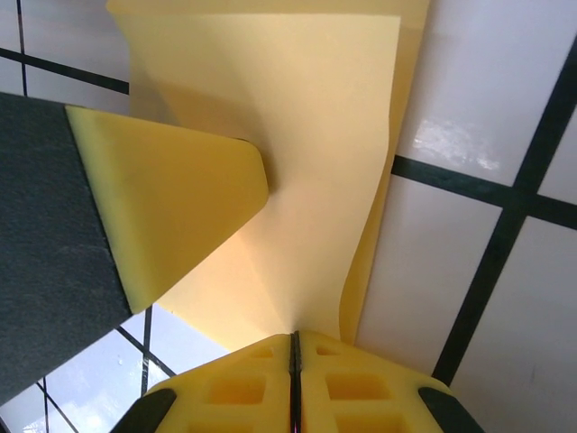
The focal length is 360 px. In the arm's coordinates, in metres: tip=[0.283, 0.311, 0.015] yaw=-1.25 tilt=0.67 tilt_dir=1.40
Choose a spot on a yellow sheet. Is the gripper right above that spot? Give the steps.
Yellow sheet: at (293, 78)
Going straight down, the gripper lands at: (304, 345)
Offset right in the image ≈ 0.002 m
Offset up in the image ≈ 0.068 m
Image right, in the arm's axes = (cos(yaw), sin(yaw)) = (cos(-1.25), sin(-1.25)) = (0.315, -0.949)
Image up, in the arm's axes = (-sin(yaw), cos(yaw)) = (0.949, 0.315)
Move = offset right × image right + offset up × image up = 0.002 × (0.315, -0.949) + 0.068 × (0.949, 0.315) = (0.065, 0.020) m
New position = tip + move = (0.283, 0.311) + (0.065, 0.020) = (0.348, 0.331) m
Distance to move = √(0.065² + 0.020²) = 0.068 m
Lined up (within 0.02 m)? 0.068 ≥ 0.02, so no
